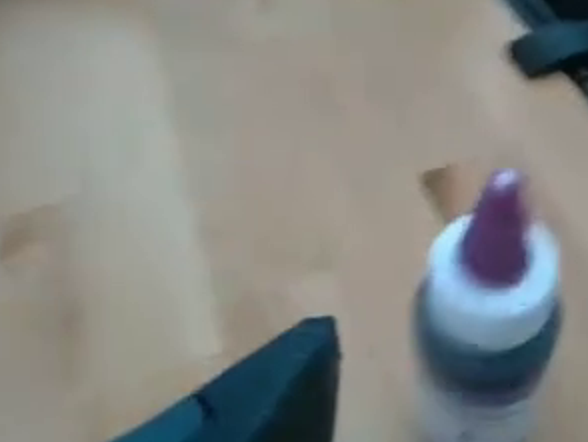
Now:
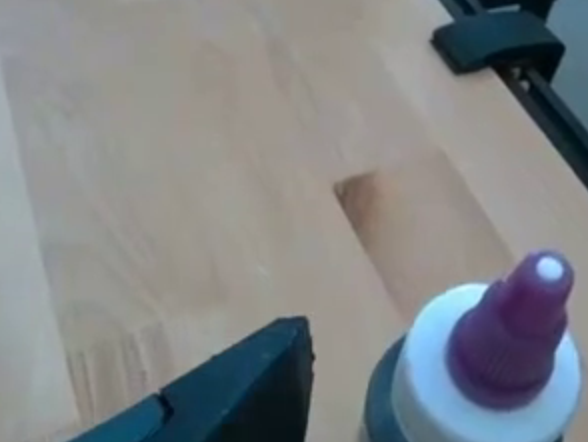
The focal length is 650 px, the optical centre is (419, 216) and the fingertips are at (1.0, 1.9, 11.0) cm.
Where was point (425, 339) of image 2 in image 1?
[442, 249]
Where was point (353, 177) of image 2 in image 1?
[434, 169]
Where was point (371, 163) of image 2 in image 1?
[449, 158]
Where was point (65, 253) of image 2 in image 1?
[210, 235]
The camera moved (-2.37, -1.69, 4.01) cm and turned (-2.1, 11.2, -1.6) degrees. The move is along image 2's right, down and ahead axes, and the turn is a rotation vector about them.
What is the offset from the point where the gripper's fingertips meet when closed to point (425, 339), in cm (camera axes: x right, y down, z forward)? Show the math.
Same point in image 1: (442, 249)
Lens distortion: small
Without the rotation = (442, 249) rotated by (2.1, -11.2, 1.6) degrees = (313, 224)
Disparity in y = 224 − 339 = -115 px
Pixels from centre = 224 − 216 = 8 px
Depth = (focal length × move down − pixels from centre × move ahead) / disparity = (650 × (-1.69) − 8 × 4.01) / (-115) = (-1098.5 − 32.08) / (-115) = -1130.58 / (-115) = 9.8 cm
Right of the camera = (x − centre x) × depth / focal length = (425 − 419) × 9.8 / 650 = 0.1 cm
Down from the camera = (y − centre y) × depth / focal length = (339 − 216) × 9.8 / 650 = 1.9 cm
Offset = (right, down, depth) − fingertips = (0.1, 1.9, 9.8) − (1.0, 1.9, 11.0) = (-0.9, 0.0, -1.2) cm
Between the fingers? yes
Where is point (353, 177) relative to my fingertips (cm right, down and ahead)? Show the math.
Same point in image 1: (434, 169)
Lens distortion: small
Without the rotation = (434, 169) rotated by (2.1, -11.2, 1.6) degrees = (307, 143)
Disparity in x = 307 − 353 = -46 px
Pixels from centre = 307 − 419 = -112 px
Depth = (focal length × move right − pixels from centre × move ahead) / disparity = (650 × (-2.37) − (-112) × 4.01) / (-46) = (-1540.5 − (-449.12)) / (-46) = -1091.38 / (-46) = 23.7 cm
Right of the camera = (x − centre x) × depth / focal length = (353 − 419) × 23.7 / 650 = -2.4 cm
Down from the camera = (y − centre y) × depth / focal length = (177 − 216) × 23.7 / 650 = -1.4 cm
Offset = (right, down, depth) − fingertips = (-2.4, -1.4, 23.7) − (1.0, 1.9, 11.0) = (-3.4, -3.3, 12.7) cm
Between the fingers? no
